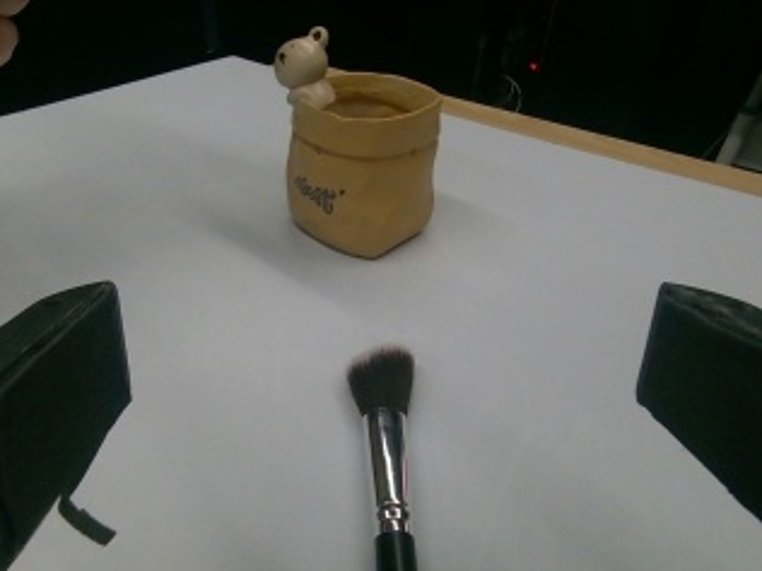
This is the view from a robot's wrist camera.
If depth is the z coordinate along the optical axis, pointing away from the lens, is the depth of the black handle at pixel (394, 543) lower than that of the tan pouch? yes
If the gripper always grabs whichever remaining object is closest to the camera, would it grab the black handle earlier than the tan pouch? yes
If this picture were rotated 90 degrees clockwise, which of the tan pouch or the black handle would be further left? the black handle
